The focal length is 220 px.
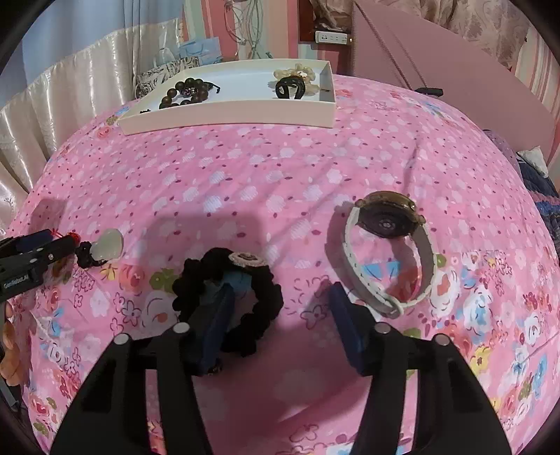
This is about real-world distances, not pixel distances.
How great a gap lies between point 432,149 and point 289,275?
0.231 metres

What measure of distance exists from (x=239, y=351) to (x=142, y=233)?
123 millimetres

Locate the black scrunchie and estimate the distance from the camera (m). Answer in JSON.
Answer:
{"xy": [231, 298], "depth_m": 0.110}

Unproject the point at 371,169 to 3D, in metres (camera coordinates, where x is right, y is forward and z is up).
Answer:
(0.086, 0.185, 0.057)

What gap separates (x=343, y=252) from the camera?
0.402ft

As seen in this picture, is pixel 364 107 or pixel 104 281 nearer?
pixel 104 281

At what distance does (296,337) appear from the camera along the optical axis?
10.9cm

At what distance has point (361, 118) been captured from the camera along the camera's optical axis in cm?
23.9

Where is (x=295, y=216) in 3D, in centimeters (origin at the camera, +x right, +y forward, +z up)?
(1.1, 15.7, 1.0)

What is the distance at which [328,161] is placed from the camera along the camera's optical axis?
0.193m

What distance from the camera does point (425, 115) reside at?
0.248 meters

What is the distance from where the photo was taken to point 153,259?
139 mm

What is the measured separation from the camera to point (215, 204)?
0.546 feet

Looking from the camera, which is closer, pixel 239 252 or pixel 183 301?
pixel 183 301

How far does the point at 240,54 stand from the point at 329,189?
3.409ft

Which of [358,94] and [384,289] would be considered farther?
[358,94]

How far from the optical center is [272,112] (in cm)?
22.4

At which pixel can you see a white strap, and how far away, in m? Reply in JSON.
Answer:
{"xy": [388, 245], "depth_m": 0.141}

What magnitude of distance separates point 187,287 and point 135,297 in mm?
50

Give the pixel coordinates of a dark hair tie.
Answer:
(292, 88)
